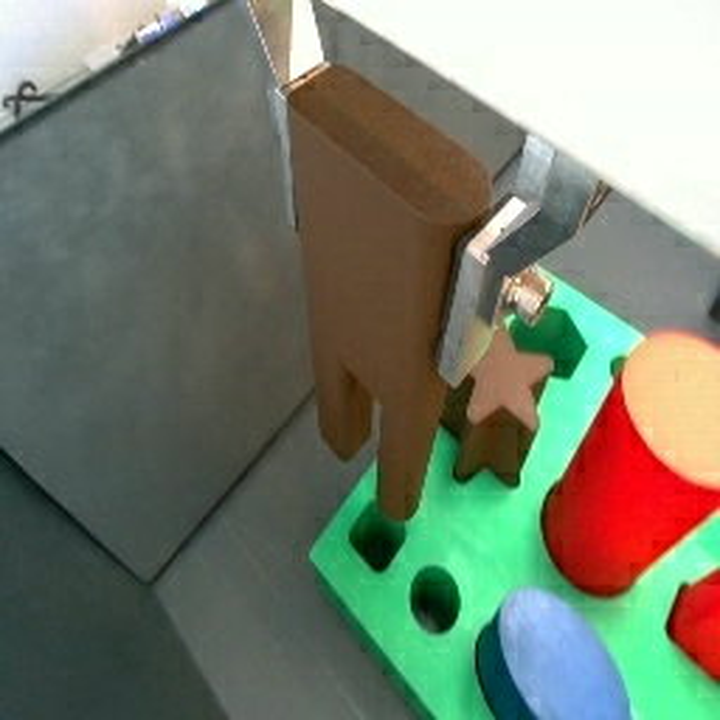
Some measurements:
Query: What's the camera's distance to point x=229, y=535?
(1) 7.0 cm
(2) 3.3 cm
(3) 30.5 cm
(4) 14.6 cm
Result: (3)
Query: Guess how far point x=178, y=181 is from the lens.
(1) 105.7 cm
(2) 55.6 cm
(3) 29.2 cm
(4) 201.0 cm
Result: (3)
Query: distance from camera to point x=375, y=679?
(1) 25.9 cm
(2) 45.4 cm
Result: (1)
Query: What's the as-the-crow-flies distance from point x=457, y=459 to point x=178, y=181?
(1) 22.4 cm
(2) 36.4 cm
Result: (1)
Query: how far away is point x=625, y=136 from the camera in this shot
(1) 1.5 cm
(2) 13.2 cm
(3) 3.2 cm
(4) 6.5 cm
Result: (4)
Query: Give the 3D distance separating point x=248, y=656 and point x=229, y=535.
(1) 25.6 cm
(2) 3.0 cm
(3) 6.2 cm
(4) 12.6 cm
Result: (3)
